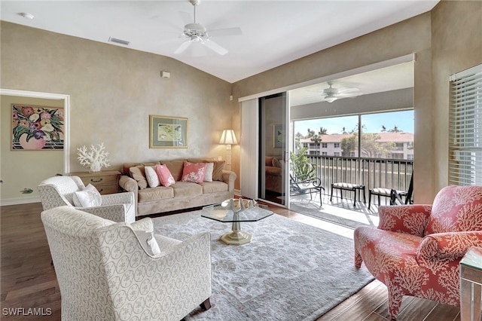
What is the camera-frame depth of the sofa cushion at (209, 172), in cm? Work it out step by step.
Edges: (209, 162), (208, 182)
Actual size across the line of sight ≈ 41.4 cm
Size in pixels = sqrt((209 - 208)^2 + (182 - 162)^2) = 20 px
Focal length ≈ 240 px
Distance from the camera = focal length * actual size / size in pixels = 240 * 41.4 / 20 = 496.8 cm
